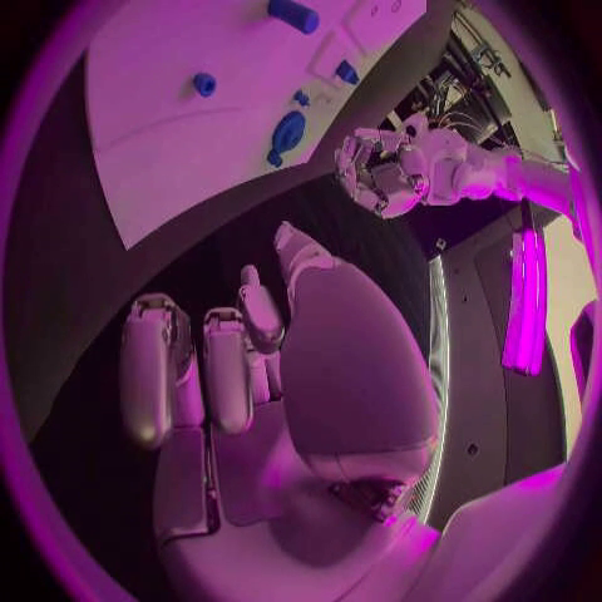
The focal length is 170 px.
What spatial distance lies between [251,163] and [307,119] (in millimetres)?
113

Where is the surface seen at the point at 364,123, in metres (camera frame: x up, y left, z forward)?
(0.457, -0.218, 0.401)

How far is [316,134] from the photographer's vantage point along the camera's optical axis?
0.910 ft

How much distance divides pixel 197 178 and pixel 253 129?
0.083 metres

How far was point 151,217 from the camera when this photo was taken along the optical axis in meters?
0.132

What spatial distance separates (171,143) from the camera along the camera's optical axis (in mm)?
94

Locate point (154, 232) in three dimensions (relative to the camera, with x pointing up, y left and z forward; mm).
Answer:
(66, 172, 155)

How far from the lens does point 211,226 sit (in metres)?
0.268

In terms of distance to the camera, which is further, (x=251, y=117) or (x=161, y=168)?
(x=251, y=117)

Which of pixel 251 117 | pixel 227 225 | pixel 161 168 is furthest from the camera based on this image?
pixel 227 225

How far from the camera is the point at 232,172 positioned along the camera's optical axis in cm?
19.7

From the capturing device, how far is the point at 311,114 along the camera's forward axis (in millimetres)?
209

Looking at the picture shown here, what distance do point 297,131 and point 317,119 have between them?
7.4cm

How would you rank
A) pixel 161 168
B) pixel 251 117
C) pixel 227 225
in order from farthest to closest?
1. pixel 227 225
2. pixel 251 117
3. pixel 161 168

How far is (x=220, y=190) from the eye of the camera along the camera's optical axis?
20.5cm

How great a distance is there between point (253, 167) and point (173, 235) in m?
0.145

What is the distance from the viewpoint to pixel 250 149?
0.187m

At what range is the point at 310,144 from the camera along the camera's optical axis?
298 millimetres

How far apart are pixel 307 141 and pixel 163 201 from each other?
276mm

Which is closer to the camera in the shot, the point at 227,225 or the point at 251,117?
the point at 251,117

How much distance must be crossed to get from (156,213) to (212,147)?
84 millimetres

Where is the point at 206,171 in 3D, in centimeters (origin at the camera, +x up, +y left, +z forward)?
(12.1, 10.5, 15.8)
